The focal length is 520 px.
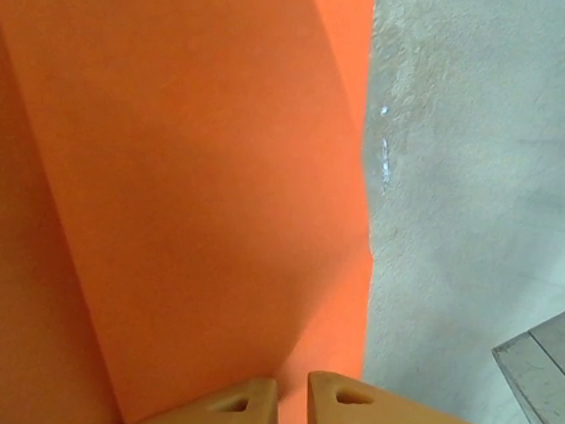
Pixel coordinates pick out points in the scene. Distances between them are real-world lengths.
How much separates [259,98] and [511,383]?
83mm

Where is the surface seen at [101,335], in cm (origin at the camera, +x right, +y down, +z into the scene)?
(-2.4, 1.6, 6.8)

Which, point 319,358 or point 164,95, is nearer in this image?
point 164,95

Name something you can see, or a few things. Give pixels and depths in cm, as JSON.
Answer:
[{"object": "paper", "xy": [169, 130], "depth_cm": 6.9}]

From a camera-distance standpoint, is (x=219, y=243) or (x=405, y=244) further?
(x=405, y=244)

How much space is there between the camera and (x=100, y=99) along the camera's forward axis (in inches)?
2.41

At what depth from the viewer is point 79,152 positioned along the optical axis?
6.1cm

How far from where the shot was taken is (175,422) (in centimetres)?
7.4

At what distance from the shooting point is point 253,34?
0.248 ft

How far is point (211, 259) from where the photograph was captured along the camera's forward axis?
0.257 ft

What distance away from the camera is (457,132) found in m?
0.137

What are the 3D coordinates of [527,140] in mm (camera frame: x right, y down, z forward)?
(85, -25, 180)

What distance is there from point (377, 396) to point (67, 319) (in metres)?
0.047

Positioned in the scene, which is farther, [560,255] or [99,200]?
[560,255]

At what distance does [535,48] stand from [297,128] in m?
0.121

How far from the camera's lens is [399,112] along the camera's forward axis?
113 mm

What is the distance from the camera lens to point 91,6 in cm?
5.8

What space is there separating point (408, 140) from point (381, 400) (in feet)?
0.202
